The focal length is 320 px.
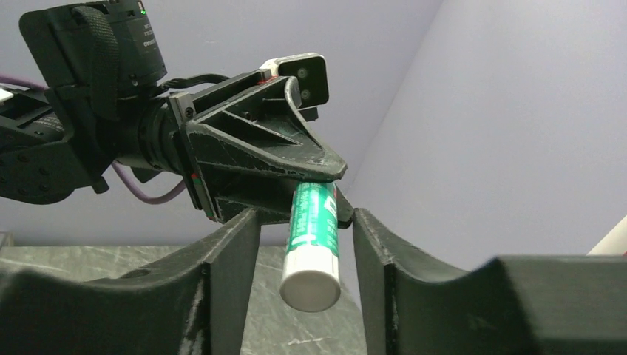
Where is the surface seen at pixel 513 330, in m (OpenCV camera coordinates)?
(0.020, 0.016, 0.033)

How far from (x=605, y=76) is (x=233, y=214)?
567 mm

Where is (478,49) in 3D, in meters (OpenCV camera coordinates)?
(0.315, -0.250, 0.633)

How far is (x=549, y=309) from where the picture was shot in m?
0.03

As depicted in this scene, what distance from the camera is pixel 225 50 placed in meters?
0.58

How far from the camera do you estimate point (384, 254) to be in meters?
0.09

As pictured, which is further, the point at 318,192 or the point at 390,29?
the point at 390,29

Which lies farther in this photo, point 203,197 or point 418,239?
point 418,239

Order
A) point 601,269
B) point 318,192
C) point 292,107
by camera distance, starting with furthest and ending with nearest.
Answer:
point 292,107
point 318,192
point 601,269

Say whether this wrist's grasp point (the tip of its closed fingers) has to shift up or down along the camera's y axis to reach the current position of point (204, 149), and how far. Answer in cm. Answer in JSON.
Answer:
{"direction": "up", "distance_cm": 3.2}

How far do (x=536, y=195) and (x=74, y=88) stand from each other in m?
0.60

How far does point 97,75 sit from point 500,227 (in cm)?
59.6

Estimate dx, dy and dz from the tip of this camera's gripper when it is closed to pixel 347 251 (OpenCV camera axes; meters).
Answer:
(0.084, 0.187, 0.731)

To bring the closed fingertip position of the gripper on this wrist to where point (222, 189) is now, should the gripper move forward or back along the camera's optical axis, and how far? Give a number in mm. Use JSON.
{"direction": "forward", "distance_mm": 32}

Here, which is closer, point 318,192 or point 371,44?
point 318,192

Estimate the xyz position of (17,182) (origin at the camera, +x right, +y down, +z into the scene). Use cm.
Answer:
(-20.8, 0.4, 21.9)

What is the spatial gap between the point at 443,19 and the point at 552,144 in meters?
0.38

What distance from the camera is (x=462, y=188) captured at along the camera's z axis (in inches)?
24.62

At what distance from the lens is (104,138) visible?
0.761 ft

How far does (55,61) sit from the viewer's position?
7.84 inches

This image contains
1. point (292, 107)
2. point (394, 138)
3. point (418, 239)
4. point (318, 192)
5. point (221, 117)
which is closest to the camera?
point (318, 192)

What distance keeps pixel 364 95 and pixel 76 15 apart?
64.3 cm

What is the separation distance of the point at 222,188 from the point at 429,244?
1.903 feet

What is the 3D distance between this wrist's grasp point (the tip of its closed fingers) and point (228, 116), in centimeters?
7.2

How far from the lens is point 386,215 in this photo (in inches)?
30.82

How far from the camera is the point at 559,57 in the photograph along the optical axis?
1.681 ft

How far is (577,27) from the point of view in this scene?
49.8cm
